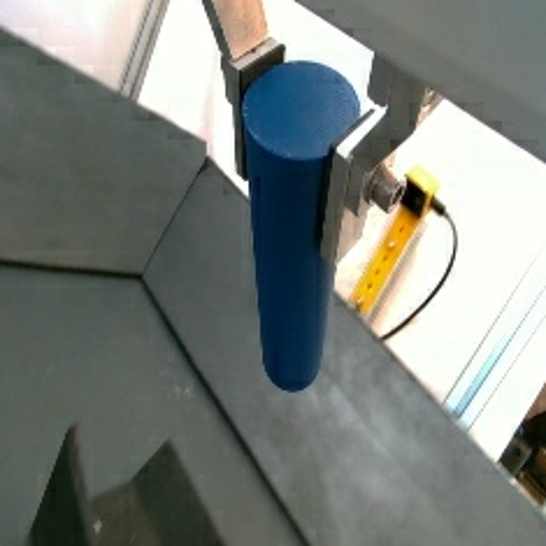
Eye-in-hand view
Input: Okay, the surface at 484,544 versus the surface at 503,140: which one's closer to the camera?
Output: Looks like the surface at 484,544.
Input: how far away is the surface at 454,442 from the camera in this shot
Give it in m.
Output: Looks like 0.422 metres.
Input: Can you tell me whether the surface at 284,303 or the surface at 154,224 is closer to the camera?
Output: The surface at 284,303 is nearer.
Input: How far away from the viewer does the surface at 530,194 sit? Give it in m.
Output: It's 0.490 metres away.
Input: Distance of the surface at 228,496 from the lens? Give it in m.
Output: I'd estimate 0.371 metres.
